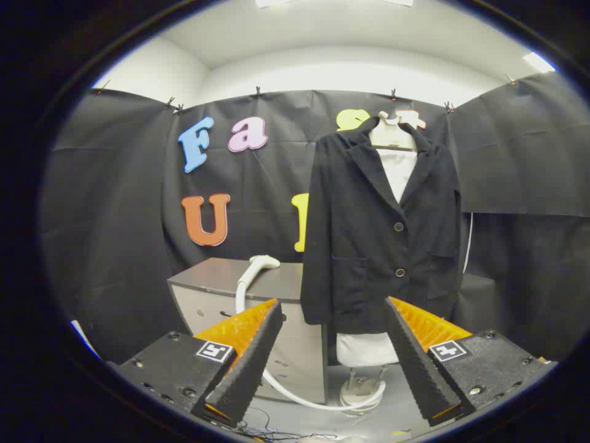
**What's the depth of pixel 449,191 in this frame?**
42.0 cm

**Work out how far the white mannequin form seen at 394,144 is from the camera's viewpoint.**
46.3 cm

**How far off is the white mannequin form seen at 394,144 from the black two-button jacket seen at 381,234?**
29.2 cm

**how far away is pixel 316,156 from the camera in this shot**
50.0 cm

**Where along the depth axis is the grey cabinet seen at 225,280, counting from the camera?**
60.4 cm

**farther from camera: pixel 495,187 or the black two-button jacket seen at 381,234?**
Pixel 495,187

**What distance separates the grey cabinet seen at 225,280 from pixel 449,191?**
75.5 cm

